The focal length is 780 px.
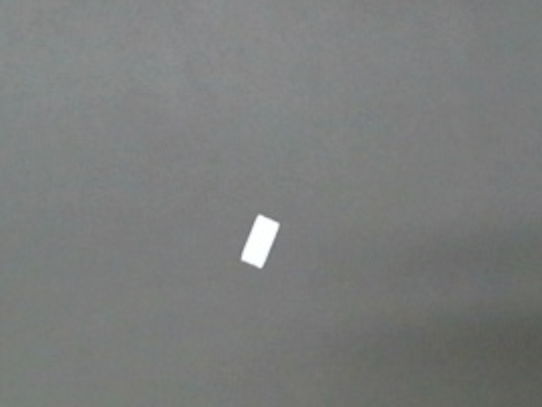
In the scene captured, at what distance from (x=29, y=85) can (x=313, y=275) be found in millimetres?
252

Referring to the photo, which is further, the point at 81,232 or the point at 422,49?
the point at 81,232

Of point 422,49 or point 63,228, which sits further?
point 63,228

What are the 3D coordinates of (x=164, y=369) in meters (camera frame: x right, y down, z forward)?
(-0.081, 0.126, 0.609)

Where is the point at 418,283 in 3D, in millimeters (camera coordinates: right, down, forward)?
(109, 59, 576)

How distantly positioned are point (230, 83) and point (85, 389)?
262mm

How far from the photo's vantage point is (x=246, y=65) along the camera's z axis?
56.6 cm

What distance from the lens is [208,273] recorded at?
592 millimetres

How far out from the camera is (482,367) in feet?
1.913

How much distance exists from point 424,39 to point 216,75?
15.2 cm

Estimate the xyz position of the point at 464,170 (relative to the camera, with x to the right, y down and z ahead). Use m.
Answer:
(0.141, -0.024, 0.559)

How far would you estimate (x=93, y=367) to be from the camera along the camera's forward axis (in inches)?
24.23

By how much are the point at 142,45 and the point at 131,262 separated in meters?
0.162

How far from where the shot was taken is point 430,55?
55.0cm

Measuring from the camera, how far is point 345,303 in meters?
0.585

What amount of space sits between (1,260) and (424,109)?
33.7cm

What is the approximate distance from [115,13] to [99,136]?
91 mm

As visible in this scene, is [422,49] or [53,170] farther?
[53,170]

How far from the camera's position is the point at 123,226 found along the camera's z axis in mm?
593

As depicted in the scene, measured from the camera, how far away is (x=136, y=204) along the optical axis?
1.934ft

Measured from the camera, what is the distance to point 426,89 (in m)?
0.554
